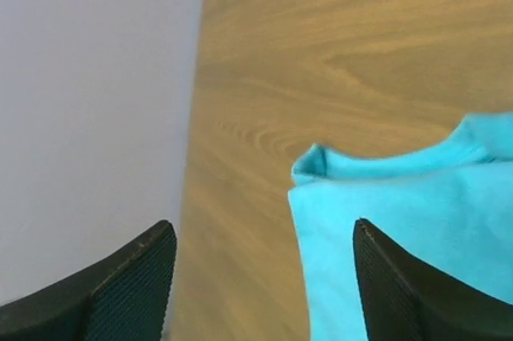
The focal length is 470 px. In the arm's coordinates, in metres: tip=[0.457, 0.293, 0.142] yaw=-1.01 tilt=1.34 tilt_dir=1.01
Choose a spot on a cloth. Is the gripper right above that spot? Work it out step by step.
Cloth: at (494, 205)
Going straight down, the gripper lands at: (478, 236)
Gap right in the picture ≈ 0.010 m
Gap up in the picture ≈ 0.012 m
Picture right, in the arm's axes = (cos(yaw), sin(yaw)) = (cos(-1.01), sin(-1.01)) = (0.532, -0.847)
Picture up, in the arm's axes = (-sin(yaw), cos(yaw)) = (0.847, 0.532)
Move = gap right · picture right + gap up · picture up = 0.010 · (0.532, -0.847) + 0.012 · (0.847, 0.532) = (0.015, -0.002) m
New position = tip + move = (0.457, 0.293) + (0.015, -0.002) = (0.472, 0.291) m
Length of the move = √(0.015² + (-0.002)²) = 0.015 m
Lined up (within 0.02 m)? 0.015 < 0.02, so yes
